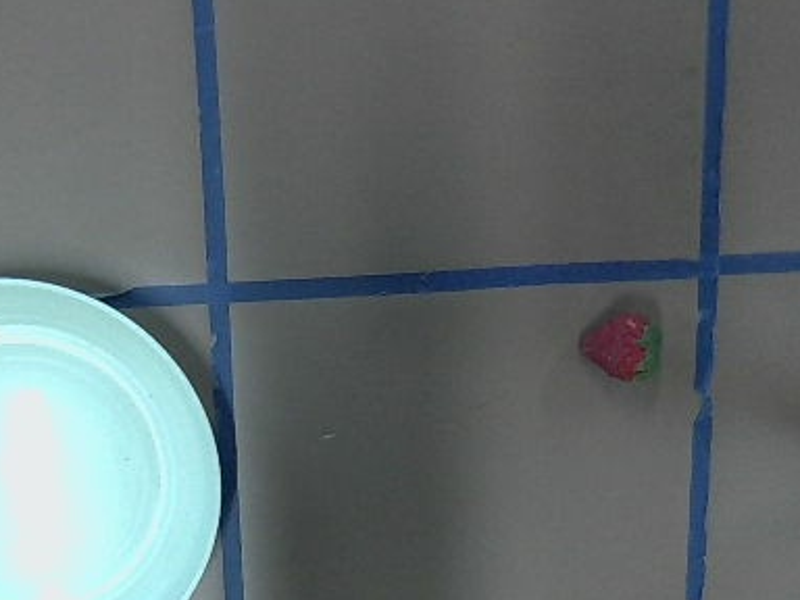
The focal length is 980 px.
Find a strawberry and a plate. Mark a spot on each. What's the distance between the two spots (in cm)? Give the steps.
Strawberry: at (619, 346), depth ≈ 45.3 cm
Plate: at (9, 469), depth ≈ 47.8 cm
Difference across the image ≈ 29.6 cm
Depth difference = 47.8 - 45.3 = 2.5 cm
Distance = √(difference across the image² + depth difference²) = √(29.6² + 2.5²) = 29.7 cm
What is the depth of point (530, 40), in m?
0.451
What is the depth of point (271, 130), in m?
0.456
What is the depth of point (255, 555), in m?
0.495
